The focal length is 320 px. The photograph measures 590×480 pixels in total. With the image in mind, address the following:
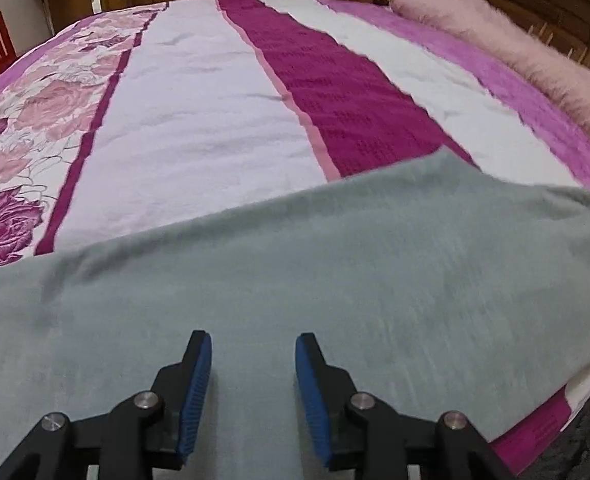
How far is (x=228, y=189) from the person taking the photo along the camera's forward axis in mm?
222

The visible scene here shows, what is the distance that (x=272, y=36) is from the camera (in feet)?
1.76

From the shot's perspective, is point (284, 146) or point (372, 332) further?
point (284, 146)

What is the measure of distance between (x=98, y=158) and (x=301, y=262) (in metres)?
0.21

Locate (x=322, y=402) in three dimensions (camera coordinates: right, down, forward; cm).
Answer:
(0.9, 4.6, 8.1)

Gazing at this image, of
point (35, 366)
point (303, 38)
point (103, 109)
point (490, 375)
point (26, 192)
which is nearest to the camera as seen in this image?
point (35, 366)

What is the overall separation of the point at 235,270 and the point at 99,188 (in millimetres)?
141

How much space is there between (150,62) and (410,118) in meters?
0.38

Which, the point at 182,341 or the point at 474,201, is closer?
the point at 182,341

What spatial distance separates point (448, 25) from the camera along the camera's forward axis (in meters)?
0.98

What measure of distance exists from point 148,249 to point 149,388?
3.21 inches

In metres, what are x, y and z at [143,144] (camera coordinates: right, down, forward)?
(-0.134, -0.090, 0.253)

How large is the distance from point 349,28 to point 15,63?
923 mm

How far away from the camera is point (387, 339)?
0.498 feet

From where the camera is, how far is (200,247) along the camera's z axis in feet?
0.57

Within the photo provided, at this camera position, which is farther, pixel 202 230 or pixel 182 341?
pixel 202 230

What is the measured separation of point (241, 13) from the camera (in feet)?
2.40

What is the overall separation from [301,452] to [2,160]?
0.39 m

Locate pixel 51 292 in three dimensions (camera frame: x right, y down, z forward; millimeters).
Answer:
(-141, 29, 141)

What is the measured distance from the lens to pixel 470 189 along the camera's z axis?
0.805 ft

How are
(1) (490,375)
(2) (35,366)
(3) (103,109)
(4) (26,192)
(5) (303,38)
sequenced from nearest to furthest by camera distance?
(2) (35,366) < (1) (490,375) < (4) (26,192) < (3) (103,109) < (5) (303,38)

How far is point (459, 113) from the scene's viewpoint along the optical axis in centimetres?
39.2

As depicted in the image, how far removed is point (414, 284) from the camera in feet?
0.57
